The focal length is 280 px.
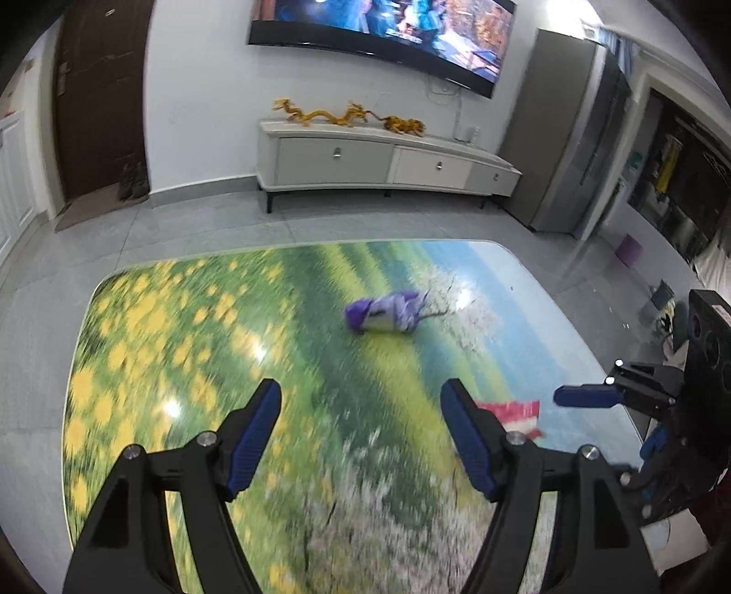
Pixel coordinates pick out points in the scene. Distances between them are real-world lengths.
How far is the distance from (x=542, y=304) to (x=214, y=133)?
4.817 ft

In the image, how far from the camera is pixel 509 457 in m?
0.064

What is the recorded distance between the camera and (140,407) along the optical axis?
15.1cm

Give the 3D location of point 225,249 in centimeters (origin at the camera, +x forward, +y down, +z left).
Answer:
(99.5, -23.0, 53.6)

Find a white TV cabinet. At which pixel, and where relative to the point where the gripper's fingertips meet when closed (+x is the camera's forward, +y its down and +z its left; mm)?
(378, 160), offset (1127, -768, -87)

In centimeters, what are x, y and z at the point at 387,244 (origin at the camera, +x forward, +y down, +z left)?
(34.5, -8.0, -3.2)

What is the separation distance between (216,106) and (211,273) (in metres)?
1.261

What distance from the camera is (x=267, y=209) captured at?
123.6 centimetres

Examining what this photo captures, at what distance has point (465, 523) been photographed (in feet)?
0.462

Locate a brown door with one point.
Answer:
(98, 92)

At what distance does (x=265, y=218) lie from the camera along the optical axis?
118.7 centimetres

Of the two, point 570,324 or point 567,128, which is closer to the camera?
point 570,324

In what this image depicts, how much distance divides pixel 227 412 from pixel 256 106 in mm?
1417

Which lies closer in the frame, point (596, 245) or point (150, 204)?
point (150, 204)

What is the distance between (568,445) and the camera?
0.621ft

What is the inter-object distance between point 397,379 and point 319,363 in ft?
0.206

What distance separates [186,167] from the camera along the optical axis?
109.3 cm

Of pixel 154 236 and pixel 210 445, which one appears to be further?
pixel 154 236

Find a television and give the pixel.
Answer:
(389, 32)

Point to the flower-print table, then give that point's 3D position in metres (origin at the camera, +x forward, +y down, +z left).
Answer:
[182,320], at (0.212, 0.011, 0.158)

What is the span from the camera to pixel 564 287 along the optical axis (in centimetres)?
135.3
